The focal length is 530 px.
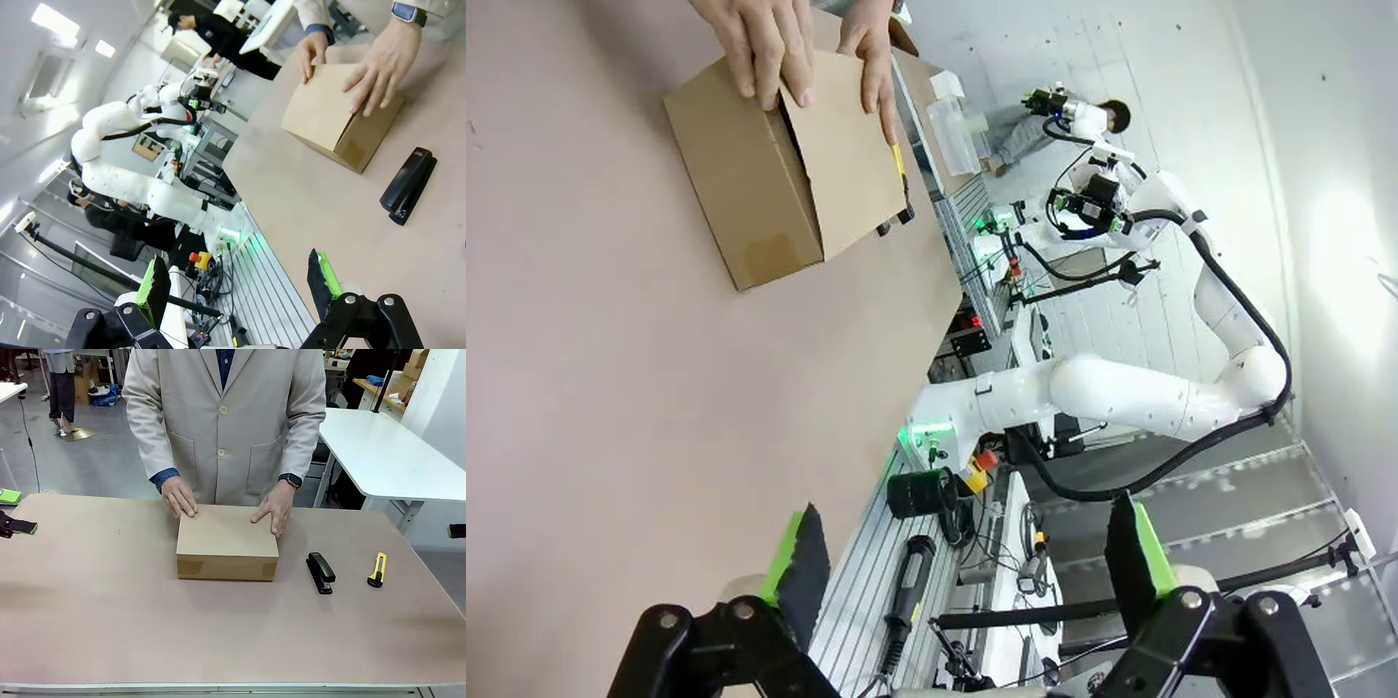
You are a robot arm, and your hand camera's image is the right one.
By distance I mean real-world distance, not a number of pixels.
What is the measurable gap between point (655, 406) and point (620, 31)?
0.30 metres

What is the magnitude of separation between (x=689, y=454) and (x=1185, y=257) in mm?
3548

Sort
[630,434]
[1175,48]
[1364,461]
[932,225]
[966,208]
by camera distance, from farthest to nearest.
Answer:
[1175,48] → [1364,461] → [966,208] → [932,225] → [630,434]

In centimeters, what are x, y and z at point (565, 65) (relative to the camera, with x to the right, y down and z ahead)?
(-25.3, -20.1, 25.9)

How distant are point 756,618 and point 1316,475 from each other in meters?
3.87

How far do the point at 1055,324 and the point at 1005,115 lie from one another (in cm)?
148.5

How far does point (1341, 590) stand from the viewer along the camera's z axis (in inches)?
82.47

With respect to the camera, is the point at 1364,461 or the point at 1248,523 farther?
the point at 1248,523

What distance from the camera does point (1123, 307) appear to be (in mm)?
3523

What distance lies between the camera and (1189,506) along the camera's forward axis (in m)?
3.15

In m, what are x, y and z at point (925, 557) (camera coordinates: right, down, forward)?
(-0.015, 0.349, 0.880)

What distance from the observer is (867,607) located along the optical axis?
72.7cm

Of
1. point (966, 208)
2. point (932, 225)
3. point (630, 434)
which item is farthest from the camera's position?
point (966, 208)

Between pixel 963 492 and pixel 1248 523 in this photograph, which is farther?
pixel 1248 523

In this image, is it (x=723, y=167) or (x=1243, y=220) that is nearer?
(x=723, y=167)

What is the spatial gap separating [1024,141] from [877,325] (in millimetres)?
2786

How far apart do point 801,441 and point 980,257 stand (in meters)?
1.62

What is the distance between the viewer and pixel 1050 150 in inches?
123.33

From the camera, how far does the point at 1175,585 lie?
0.10m

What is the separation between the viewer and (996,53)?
9.491ft

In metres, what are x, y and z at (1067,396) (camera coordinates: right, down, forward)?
(0.230, 0.068, 0.886)

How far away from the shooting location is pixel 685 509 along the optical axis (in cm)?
30.8

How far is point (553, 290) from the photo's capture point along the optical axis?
0.809 ft
